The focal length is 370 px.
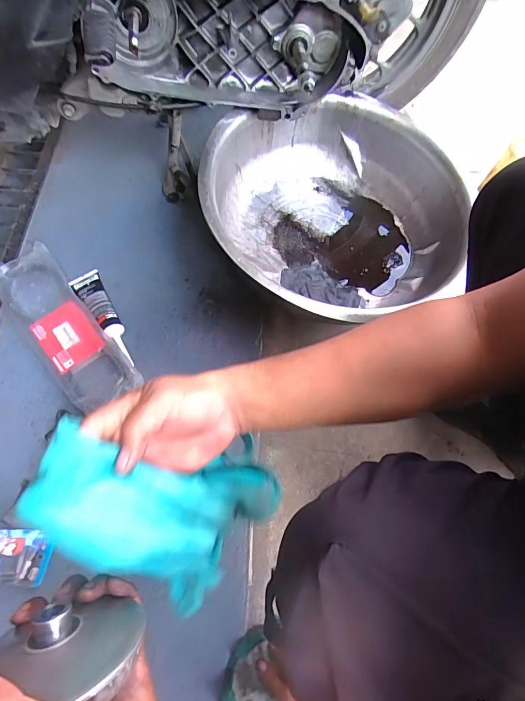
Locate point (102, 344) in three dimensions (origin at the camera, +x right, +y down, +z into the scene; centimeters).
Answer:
(-28.5, -1.1, 66.6)

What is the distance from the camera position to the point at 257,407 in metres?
0.33

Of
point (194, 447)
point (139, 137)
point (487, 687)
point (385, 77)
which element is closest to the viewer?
point (487, 687)

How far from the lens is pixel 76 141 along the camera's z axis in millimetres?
845

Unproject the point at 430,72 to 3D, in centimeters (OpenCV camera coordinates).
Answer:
(32.1, -53.1, 71.5)

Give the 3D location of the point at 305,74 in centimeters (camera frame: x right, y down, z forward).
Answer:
(6.5, -41.5, 56.2)

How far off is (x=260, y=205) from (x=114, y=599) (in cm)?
71.5

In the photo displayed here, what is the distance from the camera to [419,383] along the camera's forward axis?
313mm

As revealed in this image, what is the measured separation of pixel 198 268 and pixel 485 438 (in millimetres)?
599

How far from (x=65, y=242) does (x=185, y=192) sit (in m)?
0.27

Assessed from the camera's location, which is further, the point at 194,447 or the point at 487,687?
the point at 194,447

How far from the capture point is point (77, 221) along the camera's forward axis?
0.81m

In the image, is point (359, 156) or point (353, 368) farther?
point (359, 156)

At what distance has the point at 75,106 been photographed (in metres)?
0.62

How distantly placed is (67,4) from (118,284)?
418mm

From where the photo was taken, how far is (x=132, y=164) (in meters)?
0.87

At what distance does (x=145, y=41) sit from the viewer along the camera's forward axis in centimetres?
58.4

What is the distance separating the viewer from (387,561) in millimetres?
238

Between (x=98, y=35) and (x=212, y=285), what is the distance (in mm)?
420

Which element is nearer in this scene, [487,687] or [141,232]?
[487,687]

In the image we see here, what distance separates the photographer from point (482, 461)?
0.65 metres

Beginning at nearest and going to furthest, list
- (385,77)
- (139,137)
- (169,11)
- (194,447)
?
1. (194,447)
2. (169,11)
3. (385,77)
4. (139,137)

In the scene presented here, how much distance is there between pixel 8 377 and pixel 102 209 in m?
0.41
